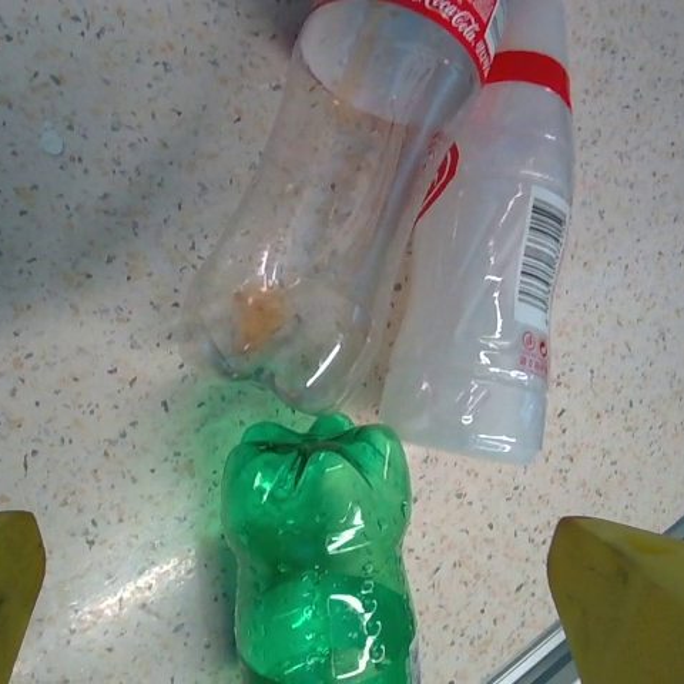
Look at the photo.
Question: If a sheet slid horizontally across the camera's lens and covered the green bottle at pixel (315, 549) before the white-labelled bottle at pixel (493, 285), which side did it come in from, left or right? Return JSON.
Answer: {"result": "left"}

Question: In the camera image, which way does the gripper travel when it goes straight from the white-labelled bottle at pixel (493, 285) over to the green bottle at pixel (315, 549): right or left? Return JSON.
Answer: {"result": "left"}

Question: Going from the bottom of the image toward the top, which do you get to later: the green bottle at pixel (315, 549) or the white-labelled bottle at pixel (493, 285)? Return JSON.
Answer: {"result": "the white-labelled bottle"}

